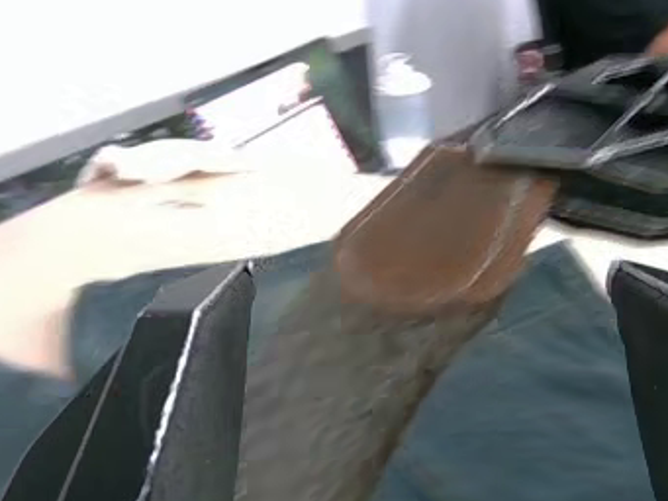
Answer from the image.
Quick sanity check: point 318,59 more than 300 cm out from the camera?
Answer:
no
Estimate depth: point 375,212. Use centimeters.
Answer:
roughly 11.9 cm
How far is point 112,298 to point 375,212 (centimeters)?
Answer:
roughly 39.5 cm
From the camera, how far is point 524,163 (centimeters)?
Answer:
roughly 10.9 cm
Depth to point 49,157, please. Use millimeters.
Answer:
roughly 852 mm
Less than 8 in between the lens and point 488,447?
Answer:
no
